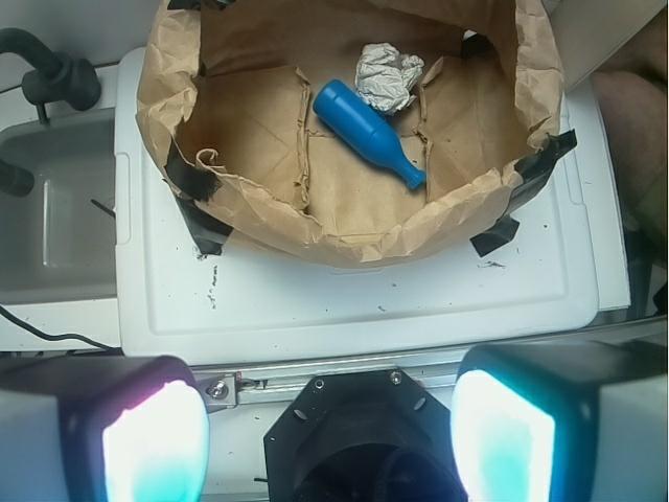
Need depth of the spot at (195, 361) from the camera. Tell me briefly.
In this image, the depth of the spot at (195, 361) is roughly 280 mm.
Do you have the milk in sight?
nope
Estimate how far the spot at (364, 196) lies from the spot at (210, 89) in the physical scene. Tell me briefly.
As the crow flies, the spot at (210, 89) to the spot at (364, 196) is 162 mm.
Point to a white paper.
(387, 76)
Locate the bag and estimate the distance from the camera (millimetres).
(174, 93), 189 mm
